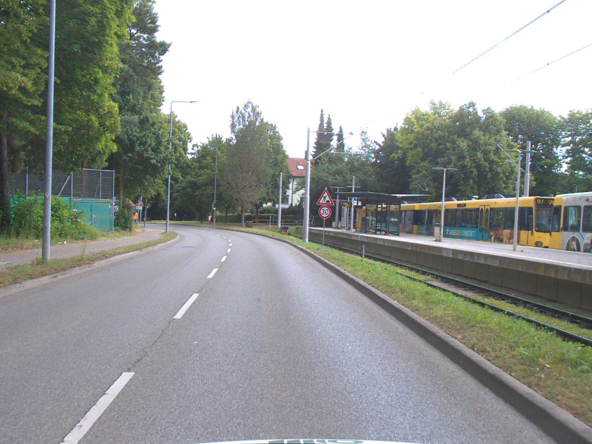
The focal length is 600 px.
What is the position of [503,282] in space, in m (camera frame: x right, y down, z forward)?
(7.20, 2.01, 20.93)

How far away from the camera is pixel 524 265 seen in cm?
1791

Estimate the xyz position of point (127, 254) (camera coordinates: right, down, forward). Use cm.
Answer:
(-604, 112, 2130)

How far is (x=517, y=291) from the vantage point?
1913cm

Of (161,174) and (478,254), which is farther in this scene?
(161,174)

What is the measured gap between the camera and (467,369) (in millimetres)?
6200

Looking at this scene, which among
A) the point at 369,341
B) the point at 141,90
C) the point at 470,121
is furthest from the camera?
the point at 470,121

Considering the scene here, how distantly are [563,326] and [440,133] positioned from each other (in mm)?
55632

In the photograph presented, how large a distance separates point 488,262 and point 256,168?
169ft

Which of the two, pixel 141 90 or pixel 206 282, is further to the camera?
pixel 141 90

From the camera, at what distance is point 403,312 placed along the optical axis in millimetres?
9147

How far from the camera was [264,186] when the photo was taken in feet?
237

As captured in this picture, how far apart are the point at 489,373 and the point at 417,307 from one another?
358 cm

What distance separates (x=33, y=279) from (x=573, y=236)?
2301cm

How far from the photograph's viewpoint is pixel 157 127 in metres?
42.7

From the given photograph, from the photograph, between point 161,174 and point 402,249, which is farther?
point 161,174

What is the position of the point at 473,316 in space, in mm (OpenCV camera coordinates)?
(2386, 1217, 8093)

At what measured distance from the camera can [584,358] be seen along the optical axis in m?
5.95

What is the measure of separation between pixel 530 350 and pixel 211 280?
9356 millimetres

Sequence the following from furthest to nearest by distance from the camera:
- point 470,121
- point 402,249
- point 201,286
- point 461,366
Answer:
point 470,121 → point 402,249 → point 201,286 → point 461,366

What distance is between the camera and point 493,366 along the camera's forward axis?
229 inches

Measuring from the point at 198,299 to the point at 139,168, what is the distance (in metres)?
32.5

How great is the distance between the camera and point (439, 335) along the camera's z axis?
7281mm
